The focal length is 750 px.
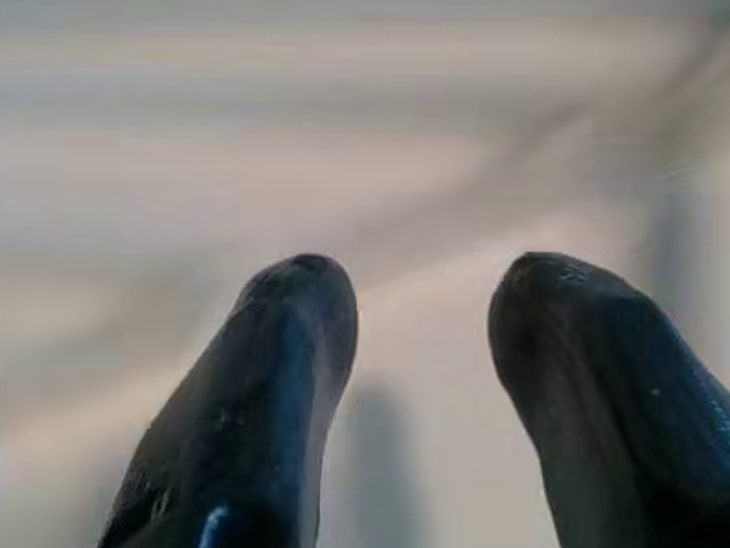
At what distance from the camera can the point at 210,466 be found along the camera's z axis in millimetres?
62

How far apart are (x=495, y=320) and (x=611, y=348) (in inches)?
1.14

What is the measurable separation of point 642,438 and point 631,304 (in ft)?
0.054

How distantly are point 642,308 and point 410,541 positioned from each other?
0.280 feet

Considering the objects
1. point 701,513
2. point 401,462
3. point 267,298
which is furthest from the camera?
point 401,462

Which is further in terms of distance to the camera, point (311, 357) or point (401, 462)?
point (401, 462)

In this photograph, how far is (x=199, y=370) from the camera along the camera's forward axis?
0.073 m

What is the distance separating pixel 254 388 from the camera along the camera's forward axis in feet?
0.225

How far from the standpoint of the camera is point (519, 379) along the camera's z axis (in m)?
0.092

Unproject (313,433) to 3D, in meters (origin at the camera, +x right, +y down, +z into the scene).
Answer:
(-0.005, 0.015, 0.072)

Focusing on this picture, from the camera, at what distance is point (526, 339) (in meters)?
0.088

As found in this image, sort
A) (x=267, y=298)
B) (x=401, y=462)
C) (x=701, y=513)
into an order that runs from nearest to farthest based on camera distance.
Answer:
(x=701, y=513) < (x=267, y=298) < (x=401, y=462)

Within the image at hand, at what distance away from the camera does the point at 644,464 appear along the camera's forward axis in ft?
0.207

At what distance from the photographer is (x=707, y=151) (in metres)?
0.174

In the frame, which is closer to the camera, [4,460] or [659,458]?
[659,458]

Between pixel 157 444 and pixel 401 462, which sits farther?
pixel 401 462

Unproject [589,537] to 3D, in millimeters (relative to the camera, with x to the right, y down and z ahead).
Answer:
(21, 25, 72)

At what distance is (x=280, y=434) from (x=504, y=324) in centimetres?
4.0

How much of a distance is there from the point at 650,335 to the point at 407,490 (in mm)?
90

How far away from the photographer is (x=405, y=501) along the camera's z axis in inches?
5.91

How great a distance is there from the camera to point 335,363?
3.43 inches

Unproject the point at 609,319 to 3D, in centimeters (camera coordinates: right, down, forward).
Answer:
(2.4, 0.4, 7.4)
